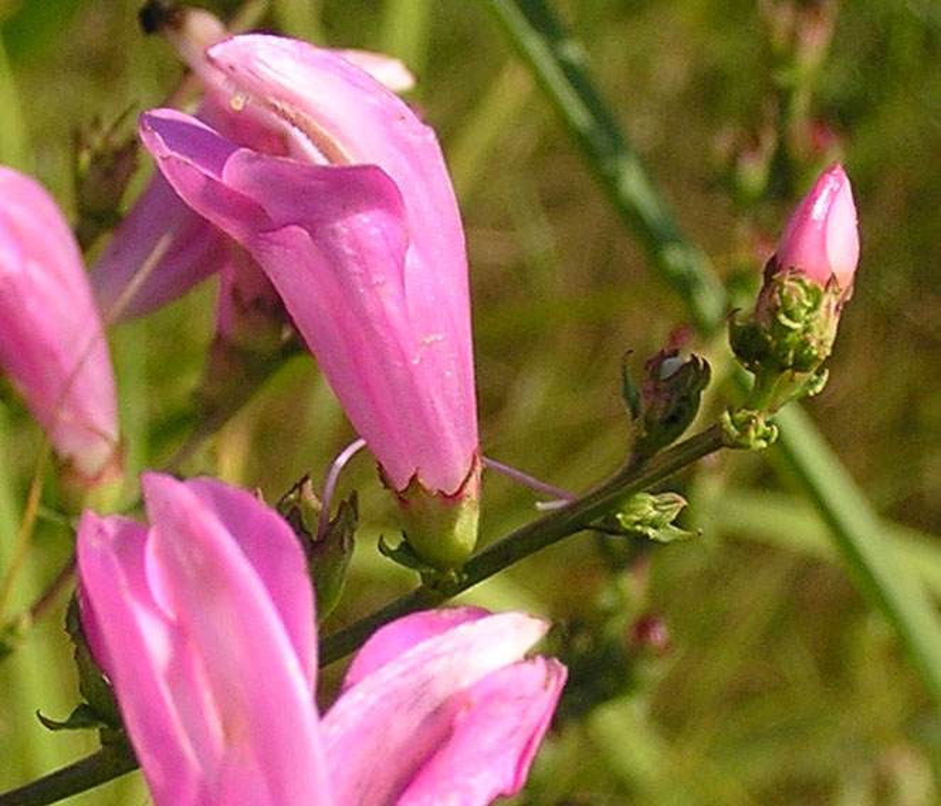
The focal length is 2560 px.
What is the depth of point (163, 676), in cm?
11.1
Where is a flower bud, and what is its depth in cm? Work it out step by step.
Location: (801, 295)
Edge pixels: (764, 409), (840, 168)
Span in pixels = √((840 - 764)² + (409 - 168)²) = 253 px
Actual span ≈ 1.2 cm
Depth = focal length · actual span / span in pixels = 2560 · 1.2 / 253 = 12.1 cm
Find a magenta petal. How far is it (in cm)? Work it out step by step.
Location: (425, 266)
Edge pixels: (293, 40), (459, 487)
Span in pixels = √((459 - 293)² + (487 - 40)²) = 477 px
Actual span ≈ 2.4 cm
Depth = focal length · actual span / span in pixels = 2560 · 2.4 / 477 = 12.9 cm
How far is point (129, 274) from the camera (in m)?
0.16
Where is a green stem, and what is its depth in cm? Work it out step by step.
Location: (528, 539)
Edge pixels: (321, 656), (724, 434)
Span in pixels = √((724 - 321)² + (656 - 434)²) = 460 px
Actual span ≈ 2.3 cm
Depth = focal length · actual span / span in pixels = 2560 · 2.3 / 460 = 12.8 cm
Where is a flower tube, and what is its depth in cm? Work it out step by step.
Location: (349, 260)
Edge pixels: (243, 39), (473, 541)
Span in pixels = √((473 - 243)² + (541 - 39)²) = 552 px
Actual span ≈ 2.7 cm
Depth = focal length · actual span / span in pixels = 2560 · 2.7 / 552 = 12.5 cm
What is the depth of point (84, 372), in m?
0.16
